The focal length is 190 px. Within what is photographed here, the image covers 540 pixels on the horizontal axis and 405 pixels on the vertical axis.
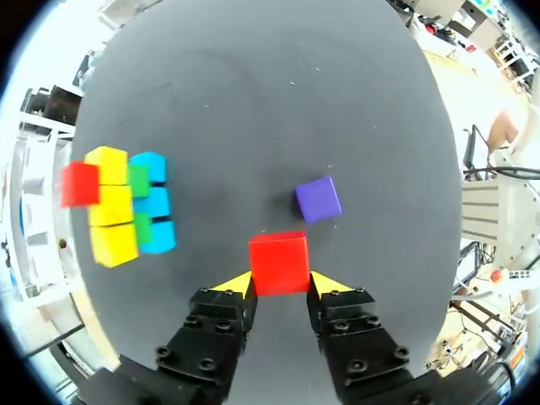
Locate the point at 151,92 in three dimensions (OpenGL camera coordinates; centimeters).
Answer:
(-16.8, 15.1, -19.4)

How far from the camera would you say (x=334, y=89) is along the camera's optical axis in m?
0.162

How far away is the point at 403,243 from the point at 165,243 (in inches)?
9.68

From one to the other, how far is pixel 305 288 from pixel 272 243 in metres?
0.030

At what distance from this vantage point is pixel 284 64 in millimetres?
169

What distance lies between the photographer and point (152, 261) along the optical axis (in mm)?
197

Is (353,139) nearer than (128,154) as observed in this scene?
Yes

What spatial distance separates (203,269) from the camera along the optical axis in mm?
186

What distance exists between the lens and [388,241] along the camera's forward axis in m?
0.158

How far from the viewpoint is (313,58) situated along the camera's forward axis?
16.4 cm

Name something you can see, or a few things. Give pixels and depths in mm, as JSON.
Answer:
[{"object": "red cube", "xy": [279, 261], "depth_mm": 92}, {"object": "purple cube", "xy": [318, 200], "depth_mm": 138}]

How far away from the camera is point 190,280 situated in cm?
18.9

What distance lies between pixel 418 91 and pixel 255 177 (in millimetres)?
221

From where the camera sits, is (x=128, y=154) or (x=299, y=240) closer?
(x=299, y=240)

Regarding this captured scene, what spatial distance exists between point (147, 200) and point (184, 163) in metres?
0.056

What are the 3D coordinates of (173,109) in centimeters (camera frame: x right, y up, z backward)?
(-11.8, 11.0, -18.8)

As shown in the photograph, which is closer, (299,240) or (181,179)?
(299,240)

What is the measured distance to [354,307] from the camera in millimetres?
67
